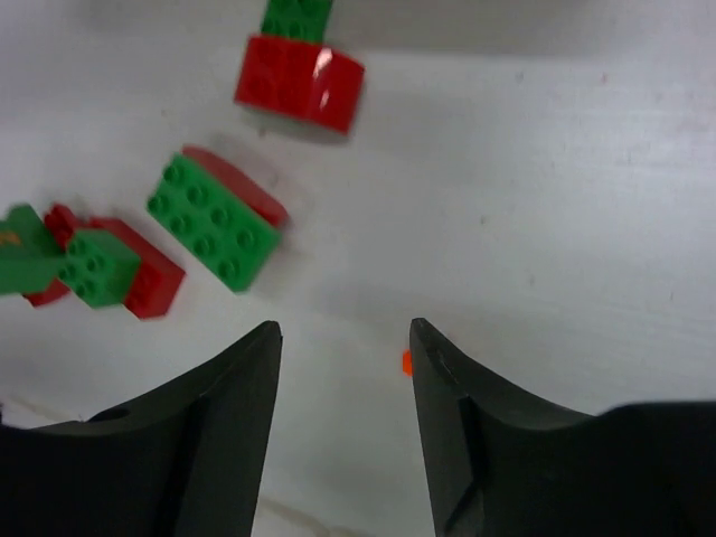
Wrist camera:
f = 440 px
Q: Looking through the wrist camera, on which side of the gripper would you not find the green brick near (195, 207): right or left?
A: right
Q: From the camera's angle, does the red lego near (304, 81) head right if it's pushed away from the green brick near (195, 207)?
A: yes
Q: Sharing only one half of the picture, left or right, which half would mostly leave out the long green lego near (30, 256)?
A: right
Q: If this photo were mirrored horizontally, which would appear on the left, the red lego near (304, 81) or the long green lego near (30, 256)?
A: the red lego
Q: If a horizontal line swept down the image from its top edge, which would it touch first, the green brick near (195, 207) or the red lego near (304, 81)?
A: the red lego
